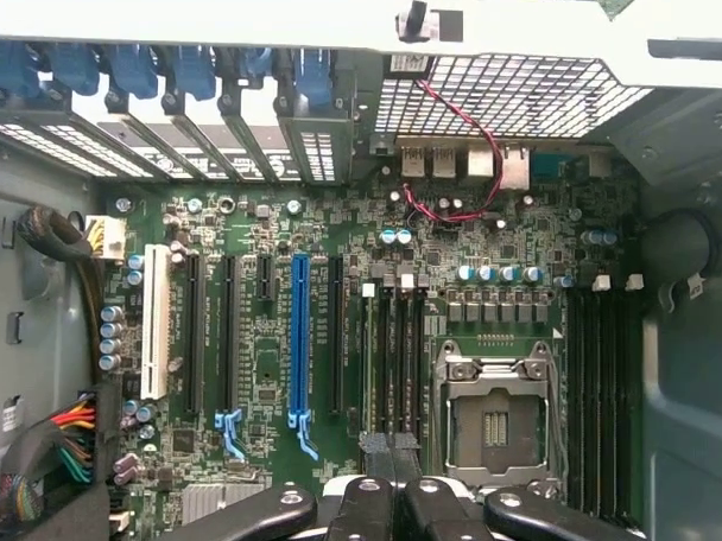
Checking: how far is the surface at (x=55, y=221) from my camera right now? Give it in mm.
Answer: 223 mm
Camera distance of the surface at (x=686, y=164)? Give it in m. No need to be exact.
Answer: 0.21 m
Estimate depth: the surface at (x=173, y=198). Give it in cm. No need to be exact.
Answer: 28 cm
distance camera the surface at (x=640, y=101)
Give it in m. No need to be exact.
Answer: 0.20 m
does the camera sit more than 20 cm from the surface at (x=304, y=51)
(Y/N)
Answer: N
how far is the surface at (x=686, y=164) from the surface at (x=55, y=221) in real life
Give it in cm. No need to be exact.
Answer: 30 cm
